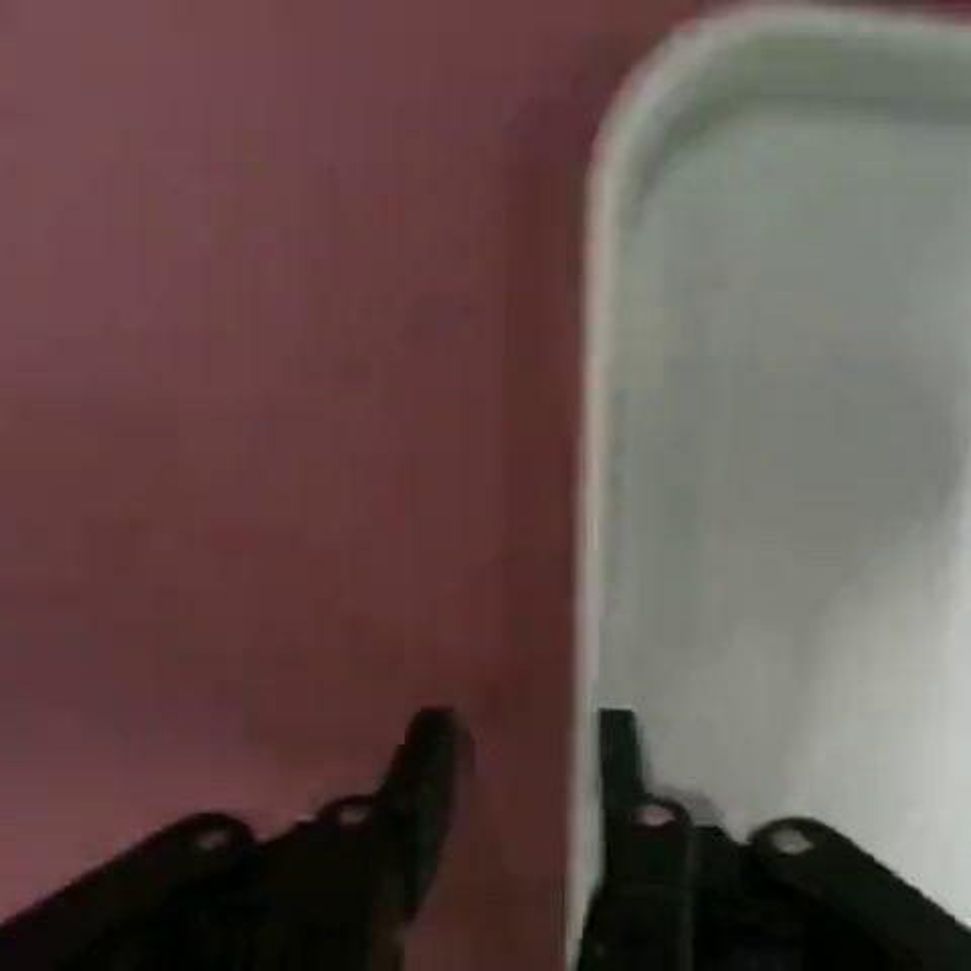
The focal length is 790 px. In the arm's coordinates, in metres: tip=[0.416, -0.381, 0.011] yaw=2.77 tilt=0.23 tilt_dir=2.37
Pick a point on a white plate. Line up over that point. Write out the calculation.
White plate: at (897, 601)
Going straight down, the gripper lands at: (520, 722)
Error right in the image ≈ 0.086 m
Error up in the image ≈ 0.022 m
Image right, in the arm's axes = (cos(yaw), sin(yaw)) = (cos(2.77), sin(2.77)) = (-0.932, 0.363)
Image up, in the arm's axes = (-sin(yaw), cos(yaw)) = (-0.363, -0.932)
Move = error right * image right + error up * image up = 0.086 * (-0.932, 0.363) + 0.022 * (-0.363, -0.932) = (-0.088, 0.011) m
Goal = tip + move = (0.416, -0.381) + (-0.088, 0.011) = (0.328, -0.370) m
Length of the move = sqrt((-0.088)^2 + 0.011^2) = 0.089 m
Lined up already (within 0.02 m)? 0.089 >= 0.02, so no
